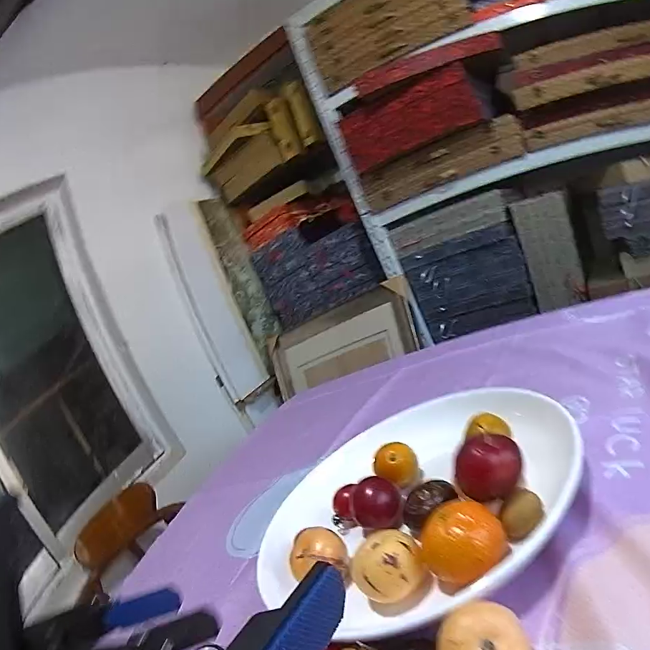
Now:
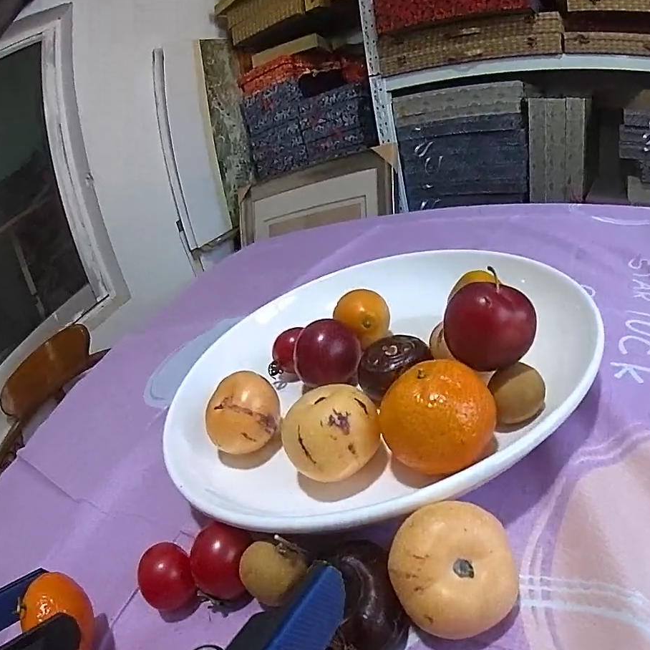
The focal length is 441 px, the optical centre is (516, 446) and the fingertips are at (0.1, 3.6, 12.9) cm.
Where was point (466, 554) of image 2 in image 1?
[488, 637]
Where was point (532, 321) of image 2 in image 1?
[517, 460]
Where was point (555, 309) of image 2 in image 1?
[545, 435]
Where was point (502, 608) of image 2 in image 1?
out of view
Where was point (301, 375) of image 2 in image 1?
[359, 522]
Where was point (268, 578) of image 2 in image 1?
out of view
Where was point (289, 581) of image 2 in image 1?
out of view
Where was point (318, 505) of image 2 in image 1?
[385, 619]
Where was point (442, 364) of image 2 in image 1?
[457, 505]
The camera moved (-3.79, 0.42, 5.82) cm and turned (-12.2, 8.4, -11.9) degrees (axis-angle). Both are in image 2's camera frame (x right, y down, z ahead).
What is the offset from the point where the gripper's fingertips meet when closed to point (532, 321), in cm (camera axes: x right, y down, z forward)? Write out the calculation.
Same point in image 1: (517, 460)
Lens distortion: small
With the camera's turn undone = (517, 460) rotated by (12.2, -8.4, 11.9) degrees = (459, 358)
Shift in x = 459 - 532 = -73 px
Pixels from centre = 459 - 516 = -57 px
Depth = (focal length * move right - pixels from centre * move ahead) / shift = (441 * (-3.79) - (-57) * 5.82) / (-73) = (-1671.39 - (-331.74)) / (-73) = -1339.65 / (-73) = 18.4 cm
Right of the camera = (x - centre x) * depth / focal length = (532 - 516) * 18.4 / 441 = 0.7 cm
Down from the camera = (y - centre y) * depth / focal length = (321 - 446) * 18.4 / 441 = -5.2 cm
Offset = (right, down, depth) - fingertips = (0.7, -5.2, 18.4) - (0.1, 3.6, 12.9) = (0.6, -8.8, 5.5) cm
Between the fingers? no
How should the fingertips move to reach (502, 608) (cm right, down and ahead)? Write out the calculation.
Same point in image 1: out of view, so can't triangulate
Depth: about 13.6 cm
Right of the camera: about -0.5 cm
Down from the camera: about 5.3 cm
Offset = (right, down, depth) - fingertips = (-0.5, 5.3, 13.6) - (0.1, 3.6, 12.9) = (-0.6, 1.7, 0.7) cm
Between the fingers? maybe
